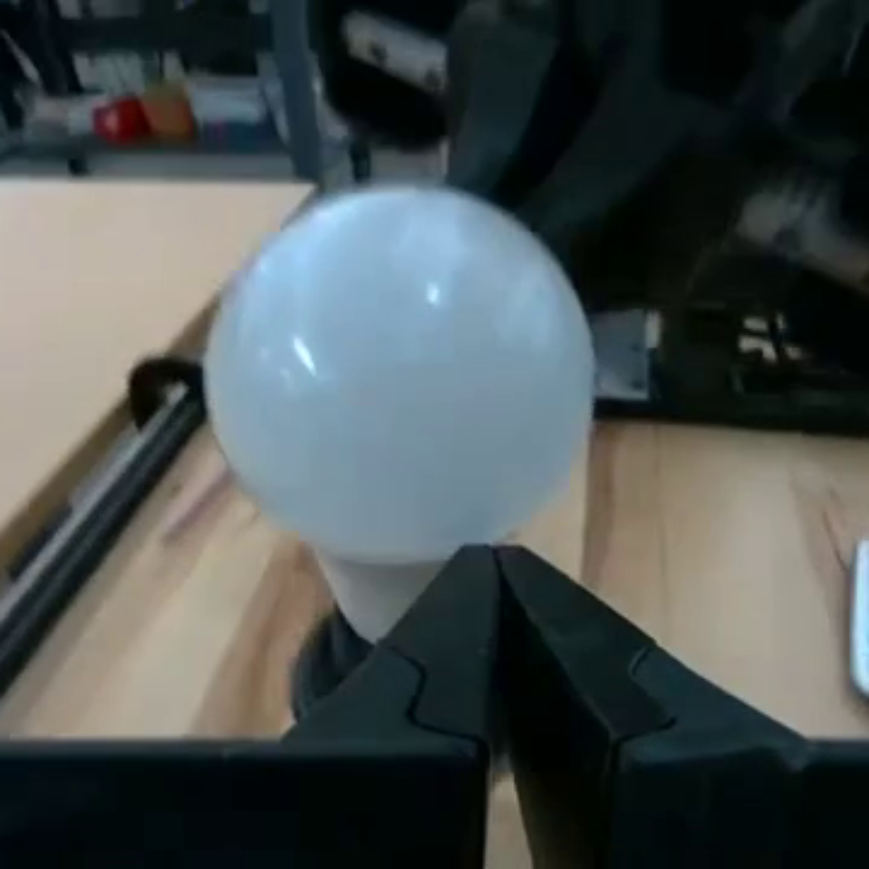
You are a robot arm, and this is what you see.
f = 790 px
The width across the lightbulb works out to 0.066 m.
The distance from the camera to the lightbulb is 0.124 m.
